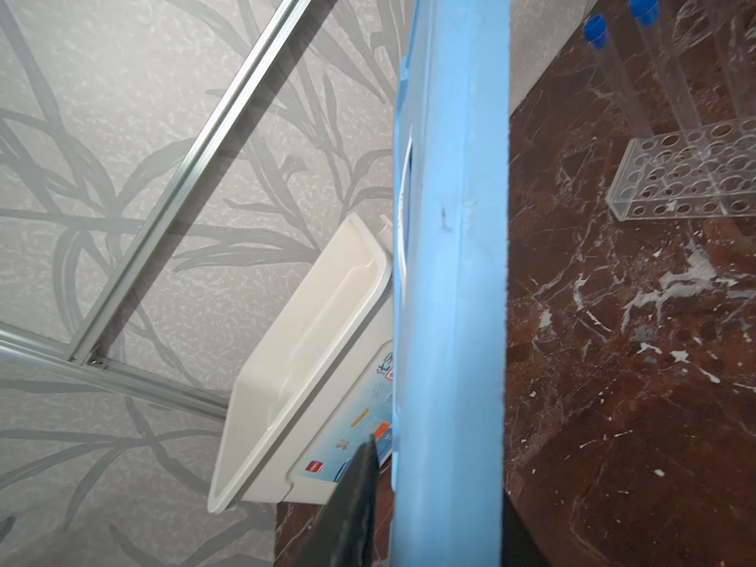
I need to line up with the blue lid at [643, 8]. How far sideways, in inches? right: 6.7
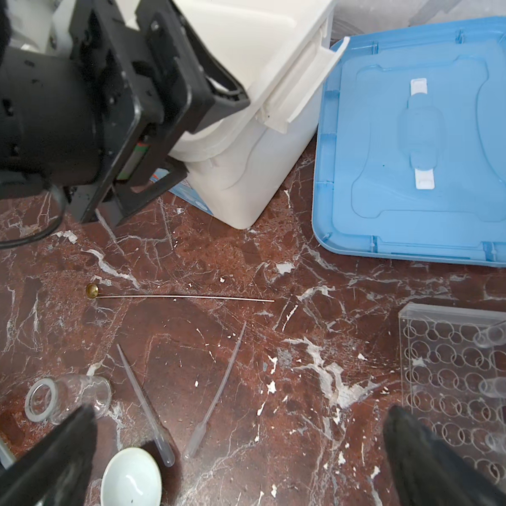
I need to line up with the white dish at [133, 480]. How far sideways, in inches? left: 4.0
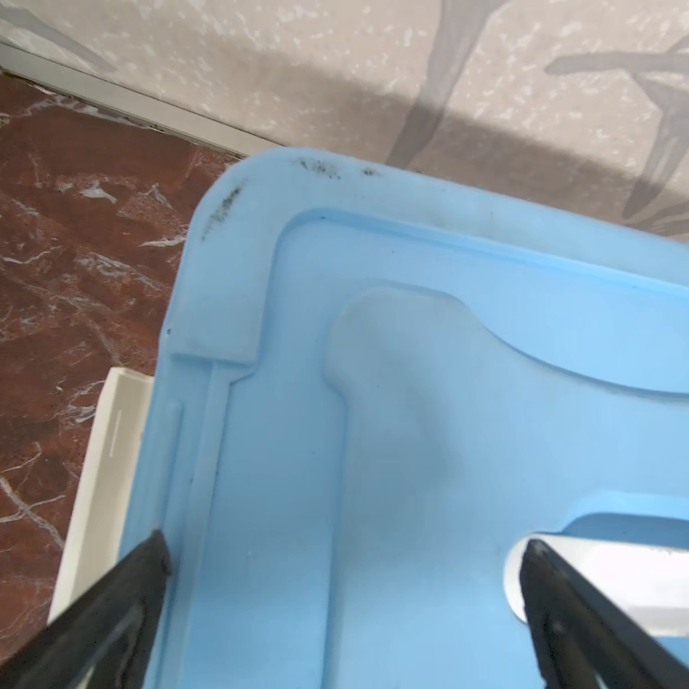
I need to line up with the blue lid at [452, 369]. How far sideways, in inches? right: 1.5
